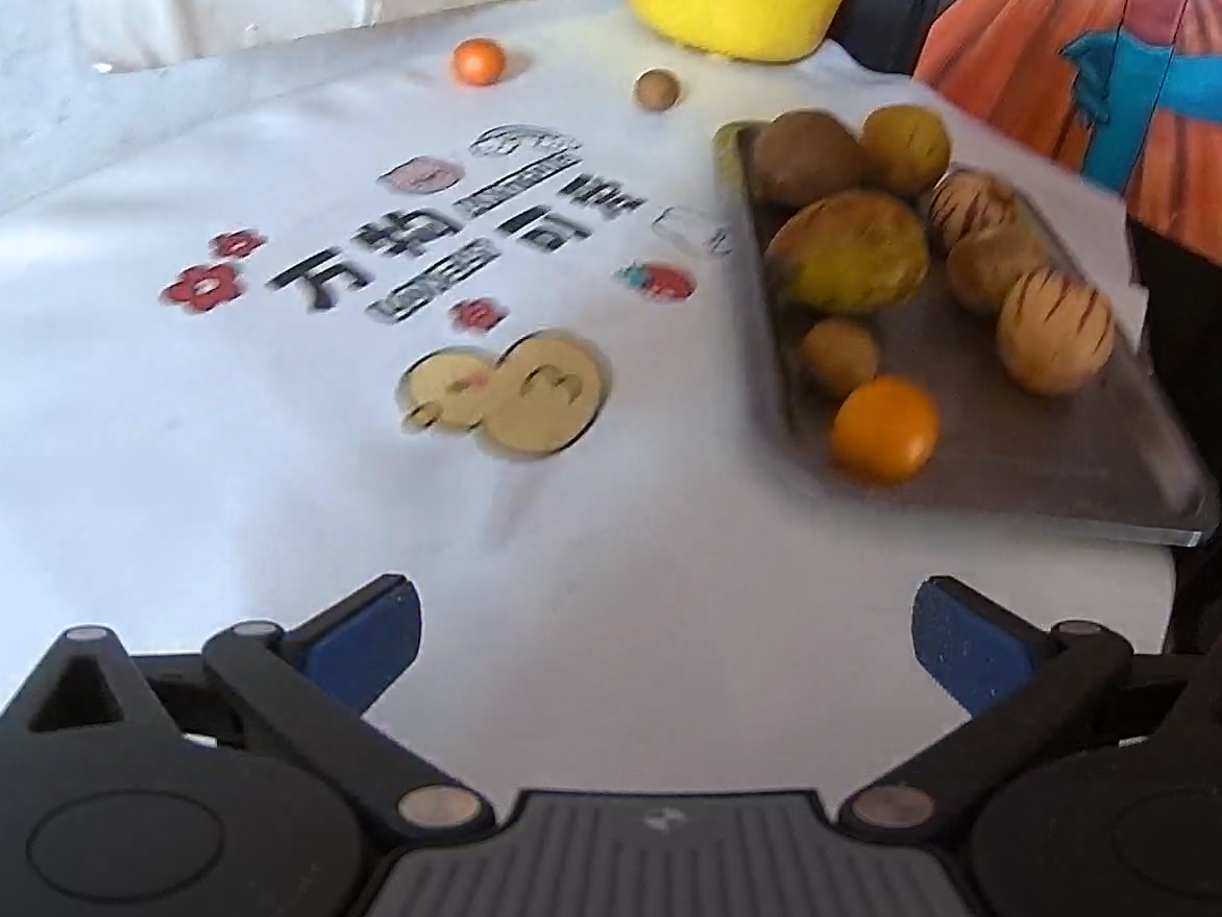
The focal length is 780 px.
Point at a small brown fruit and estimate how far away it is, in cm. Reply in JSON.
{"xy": [839, 356], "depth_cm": 26.8}
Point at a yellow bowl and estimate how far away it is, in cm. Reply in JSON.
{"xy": [732, 0], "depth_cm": 51.5}
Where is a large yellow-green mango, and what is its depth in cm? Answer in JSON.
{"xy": [853, 251], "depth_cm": 28.7}
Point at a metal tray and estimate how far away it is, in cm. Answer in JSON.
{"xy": [1076, 463], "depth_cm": 27.7}
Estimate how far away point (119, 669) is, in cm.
7.5
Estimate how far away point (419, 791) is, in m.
0.063
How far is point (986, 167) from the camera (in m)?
0.537
